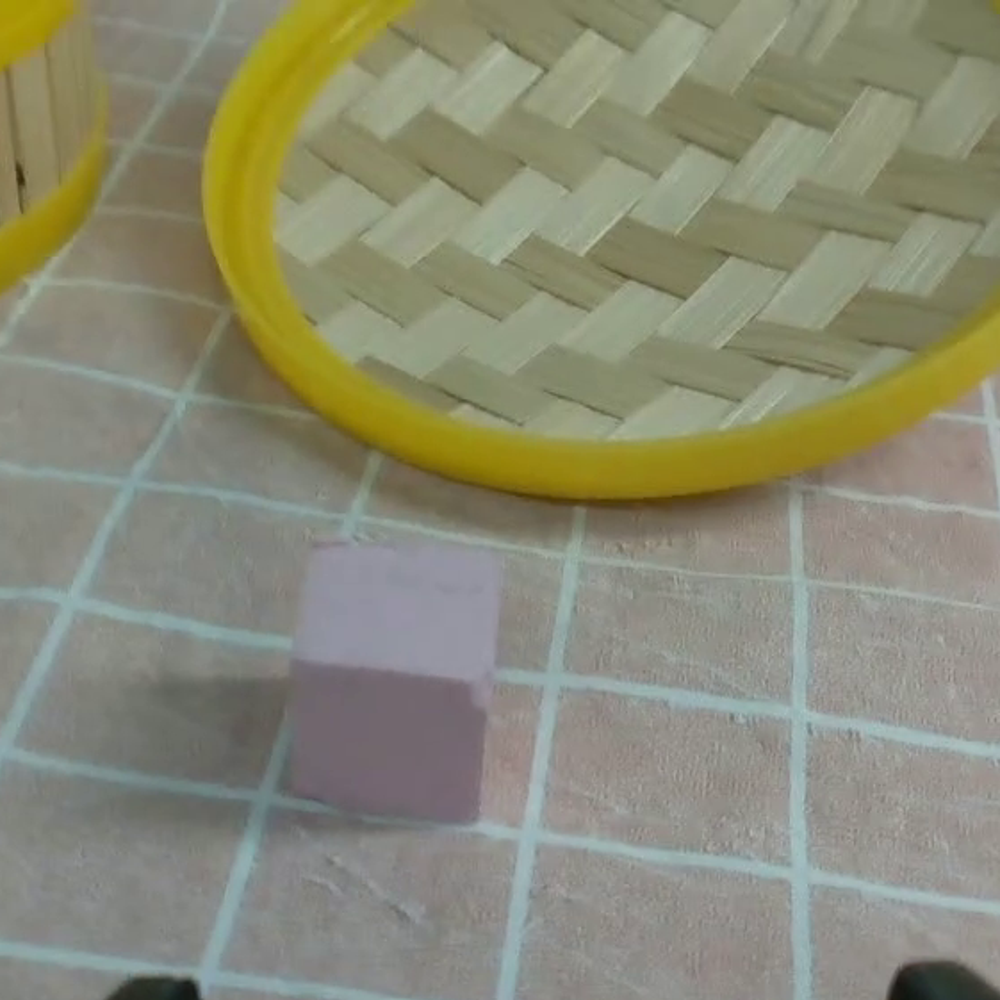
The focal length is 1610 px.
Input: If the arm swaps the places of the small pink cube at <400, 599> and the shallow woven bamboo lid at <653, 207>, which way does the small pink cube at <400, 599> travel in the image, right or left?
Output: Right.
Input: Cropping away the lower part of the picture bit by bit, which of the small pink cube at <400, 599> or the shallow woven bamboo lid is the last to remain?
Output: The shallow woven bamboo lid.
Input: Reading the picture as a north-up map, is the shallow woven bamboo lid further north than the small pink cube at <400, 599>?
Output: Yes.
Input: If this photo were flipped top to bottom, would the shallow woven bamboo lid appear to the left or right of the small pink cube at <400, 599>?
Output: Right.
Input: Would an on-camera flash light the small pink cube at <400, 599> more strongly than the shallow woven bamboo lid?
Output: Yes.
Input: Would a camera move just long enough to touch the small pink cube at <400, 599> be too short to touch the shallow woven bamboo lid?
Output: Yes.
